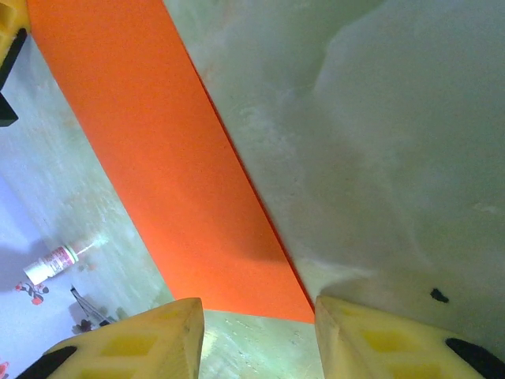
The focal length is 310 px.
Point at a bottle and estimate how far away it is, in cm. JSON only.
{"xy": [48, 266], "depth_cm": 38.4}
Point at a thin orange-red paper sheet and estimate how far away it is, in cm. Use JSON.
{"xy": [114, 53], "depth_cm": 10.3}
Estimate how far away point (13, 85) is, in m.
0.207
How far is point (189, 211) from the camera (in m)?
0.120
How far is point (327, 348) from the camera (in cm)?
8.1
